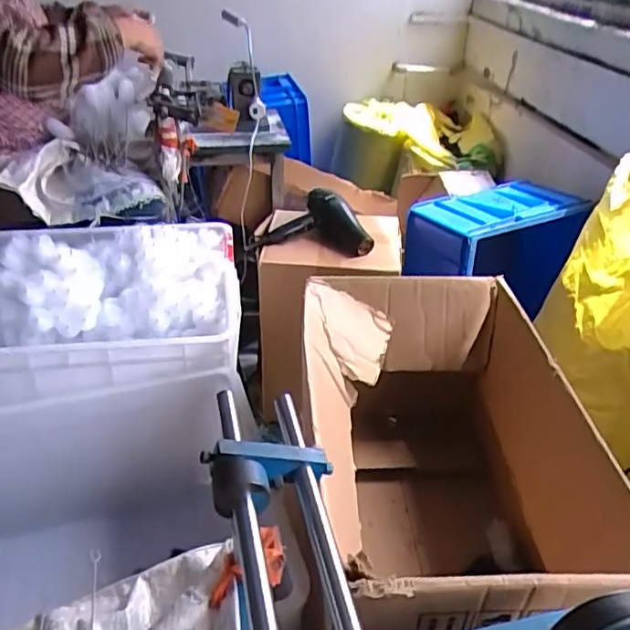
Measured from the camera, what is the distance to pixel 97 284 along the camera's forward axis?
1.021 m

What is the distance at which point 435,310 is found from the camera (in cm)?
95.8

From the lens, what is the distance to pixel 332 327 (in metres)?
0.884

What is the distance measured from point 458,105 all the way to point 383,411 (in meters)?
1.746

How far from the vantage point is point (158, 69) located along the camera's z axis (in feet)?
4.764

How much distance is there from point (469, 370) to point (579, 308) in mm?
233

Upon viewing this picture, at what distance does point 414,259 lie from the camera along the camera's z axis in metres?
1.380

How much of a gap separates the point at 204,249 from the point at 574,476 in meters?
0.765

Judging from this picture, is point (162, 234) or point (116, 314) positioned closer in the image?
point (116, 314)

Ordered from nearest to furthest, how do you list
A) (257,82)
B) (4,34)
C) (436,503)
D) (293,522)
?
(293,522), (436,503), (4,34), (257,82)

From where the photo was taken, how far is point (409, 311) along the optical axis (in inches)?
37.88

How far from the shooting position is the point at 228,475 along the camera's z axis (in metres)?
0.410

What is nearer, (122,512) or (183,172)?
(122,512)

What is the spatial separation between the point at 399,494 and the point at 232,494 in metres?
0.602

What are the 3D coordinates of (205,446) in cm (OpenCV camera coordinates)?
(-17.2, 20.6, 94.5)

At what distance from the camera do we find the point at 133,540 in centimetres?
96.5

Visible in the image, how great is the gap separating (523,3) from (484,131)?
0.383 meters

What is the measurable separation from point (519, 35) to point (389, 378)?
139.5 centimetres

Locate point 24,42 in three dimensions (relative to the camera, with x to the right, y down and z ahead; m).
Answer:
(-0.509, -0.477, 1.053)

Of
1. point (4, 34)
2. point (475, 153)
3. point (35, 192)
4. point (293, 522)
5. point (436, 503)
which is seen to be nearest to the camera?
point (293, 522)

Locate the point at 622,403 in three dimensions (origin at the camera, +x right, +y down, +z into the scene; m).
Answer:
(0.526, 0.151, 1.029)

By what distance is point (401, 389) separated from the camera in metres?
1.024
